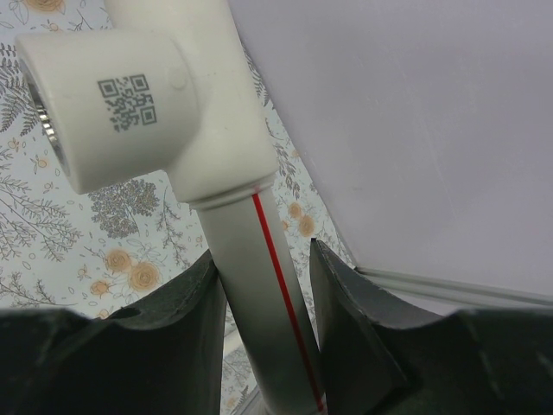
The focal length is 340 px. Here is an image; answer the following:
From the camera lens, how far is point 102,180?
3.16 inches

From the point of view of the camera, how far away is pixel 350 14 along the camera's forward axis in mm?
427

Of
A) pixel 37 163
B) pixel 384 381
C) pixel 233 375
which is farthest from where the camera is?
pixel 233 375

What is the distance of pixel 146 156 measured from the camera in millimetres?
84

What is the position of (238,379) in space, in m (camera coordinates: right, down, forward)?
(-0.058, 0.275, 0.544)

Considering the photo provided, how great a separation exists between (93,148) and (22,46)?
0.023m

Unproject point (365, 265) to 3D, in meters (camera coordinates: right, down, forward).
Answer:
(0.194, 0.122, 0.723)

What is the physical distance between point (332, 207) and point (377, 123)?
0.216 metres

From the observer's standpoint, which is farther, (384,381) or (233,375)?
(233,375)

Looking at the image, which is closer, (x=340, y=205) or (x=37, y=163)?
(x=37, y=163)

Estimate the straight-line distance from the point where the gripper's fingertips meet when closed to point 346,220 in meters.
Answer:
0.545

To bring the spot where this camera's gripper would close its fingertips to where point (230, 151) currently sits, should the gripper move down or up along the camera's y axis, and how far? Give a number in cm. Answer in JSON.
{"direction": "up", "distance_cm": 3.3}

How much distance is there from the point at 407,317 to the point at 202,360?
0.162 feet

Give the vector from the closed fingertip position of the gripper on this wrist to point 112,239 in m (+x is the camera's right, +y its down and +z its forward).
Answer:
(-0.209, 0.022, 0.288)

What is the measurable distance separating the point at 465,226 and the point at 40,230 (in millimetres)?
571

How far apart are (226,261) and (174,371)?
0.156 ft

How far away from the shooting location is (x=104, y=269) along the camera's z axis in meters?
0.431

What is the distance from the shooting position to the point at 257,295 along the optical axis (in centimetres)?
10.8

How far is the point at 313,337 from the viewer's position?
120mm

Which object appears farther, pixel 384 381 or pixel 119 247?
pixel 119 247

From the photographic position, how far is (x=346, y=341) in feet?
0.252

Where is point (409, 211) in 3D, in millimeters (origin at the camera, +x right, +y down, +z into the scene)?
(223, 4, 558)

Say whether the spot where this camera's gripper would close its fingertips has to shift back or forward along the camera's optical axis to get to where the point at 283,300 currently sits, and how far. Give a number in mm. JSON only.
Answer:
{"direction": "back", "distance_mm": 40}

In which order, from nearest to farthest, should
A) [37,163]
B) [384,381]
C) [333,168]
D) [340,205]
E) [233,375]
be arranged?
[384,381], [37,163], [233,375], [333,168], [340,205]

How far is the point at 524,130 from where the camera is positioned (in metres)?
0.378

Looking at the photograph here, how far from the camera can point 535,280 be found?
0.482 metres

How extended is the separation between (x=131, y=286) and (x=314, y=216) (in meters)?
0.348
